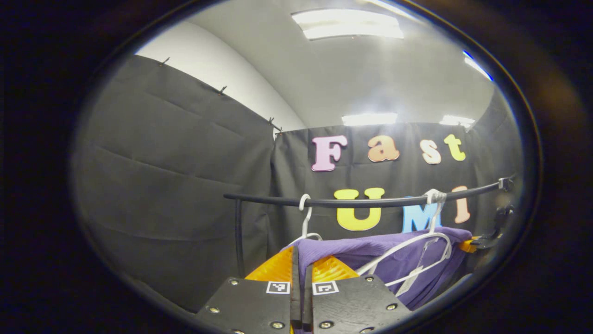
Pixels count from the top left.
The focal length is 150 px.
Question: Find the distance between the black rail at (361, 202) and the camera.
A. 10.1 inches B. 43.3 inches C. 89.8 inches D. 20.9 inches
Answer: A

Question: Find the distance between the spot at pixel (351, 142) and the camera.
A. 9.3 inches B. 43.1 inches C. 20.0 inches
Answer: B

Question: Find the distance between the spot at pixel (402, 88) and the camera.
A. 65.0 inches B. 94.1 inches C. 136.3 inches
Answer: A

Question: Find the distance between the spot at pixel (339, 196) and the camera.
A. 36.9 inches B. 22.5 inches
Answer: A

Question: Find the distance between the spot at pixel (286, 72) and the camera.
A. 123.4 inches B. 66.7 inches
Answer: B

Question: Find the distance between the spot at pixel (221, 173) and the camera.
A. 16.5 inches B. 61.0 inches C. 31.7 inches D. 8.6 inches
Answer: C

